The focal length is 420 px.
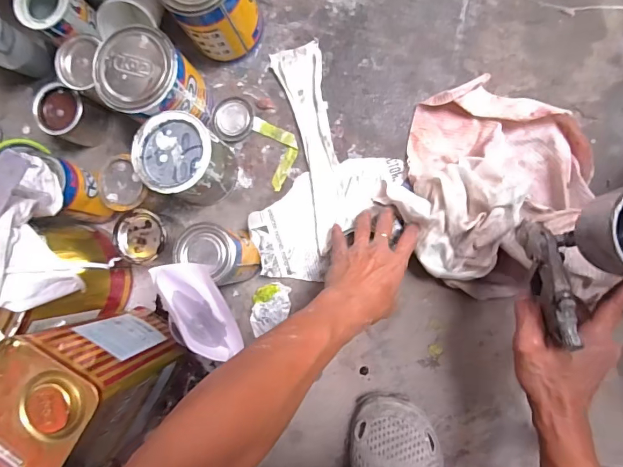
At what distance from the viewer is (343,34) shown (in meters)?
0.601

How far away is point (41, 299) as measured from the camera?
0.423 meters

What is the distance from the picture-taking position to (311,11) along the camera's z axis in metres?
0.616

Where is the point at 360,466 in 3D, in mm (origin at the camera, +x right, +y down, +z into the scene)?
(60, 286, 520)

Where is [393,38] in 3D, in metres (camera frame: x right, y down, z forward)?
(0.114, -0.272, 0.593)

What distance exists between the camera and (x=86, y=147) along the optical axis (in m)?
0.644

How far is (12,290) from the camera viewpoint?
1.325ft

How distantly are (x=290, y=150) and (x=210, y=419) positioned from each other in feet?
1.324

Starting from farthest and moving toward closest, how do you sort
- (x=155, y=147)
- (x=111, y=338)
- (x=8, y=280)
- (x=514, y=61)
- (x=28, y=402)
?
1. (x=514, y=61)
2. (x=155, y=147)
3. (x=111, y=338)
4. (x=8, y=280)
5. (x=28, y=402)

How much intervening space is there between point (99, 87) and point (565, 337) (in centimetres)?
55.6

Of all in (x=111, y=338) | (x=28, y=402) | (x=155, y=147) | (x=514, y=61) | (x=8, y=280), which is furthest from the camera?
(x=514, y=61)

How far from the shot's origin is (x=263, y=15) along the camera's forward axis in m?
0.616

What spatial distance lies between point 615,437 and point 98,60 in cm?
76.8

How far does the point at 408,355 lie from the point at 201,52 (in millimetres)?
512

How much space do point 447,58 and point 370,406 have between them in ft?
1.538

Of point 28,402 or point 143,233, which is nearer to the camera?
point 28,402

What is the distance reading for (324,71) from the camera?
602 mm

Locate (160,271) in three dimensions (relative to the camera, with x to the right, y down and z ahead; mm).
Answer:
(-175, 44, 482)

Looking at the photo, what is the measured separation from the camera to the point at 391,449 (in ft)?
1.695

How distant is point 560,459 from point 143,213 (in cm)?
52.8

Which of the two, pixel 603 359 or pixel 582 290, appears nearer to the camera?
pixel 603 359

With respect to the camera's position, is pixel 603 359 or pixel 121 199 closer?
pixel 603 359

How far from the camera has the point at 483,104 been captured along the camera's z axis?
0.554 meters
